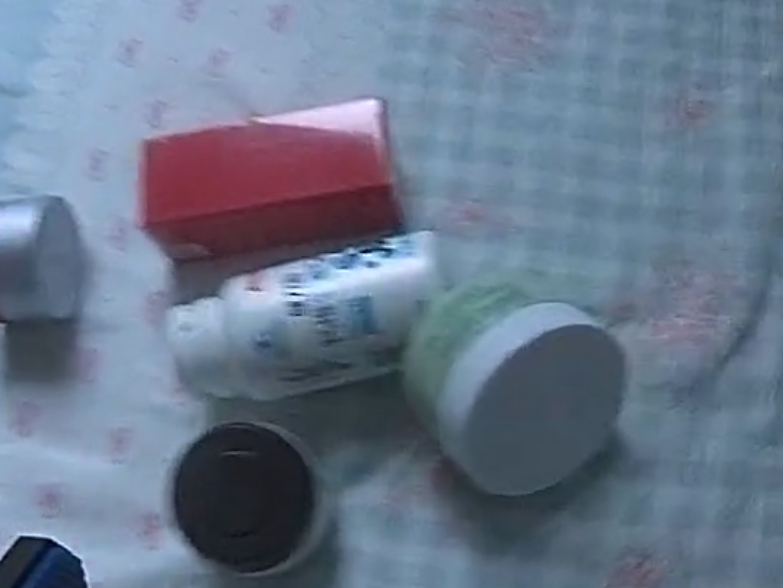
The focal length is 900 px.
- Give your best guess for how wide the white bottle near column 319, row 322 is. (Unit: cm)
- about 4.6 cm
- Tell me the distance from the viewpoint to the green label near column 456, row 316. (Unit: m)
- about 0.292 m
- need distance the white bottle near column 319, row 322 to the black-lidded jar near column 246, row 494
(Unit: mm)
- about 64 mm
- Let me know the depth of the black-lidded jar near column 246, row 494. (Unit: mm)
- about 287 mm
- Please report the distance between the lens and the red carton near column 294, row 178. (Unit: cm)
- about 33.1 cm
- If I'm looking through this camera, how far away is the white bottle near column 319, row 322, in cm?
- about 30.5 cm
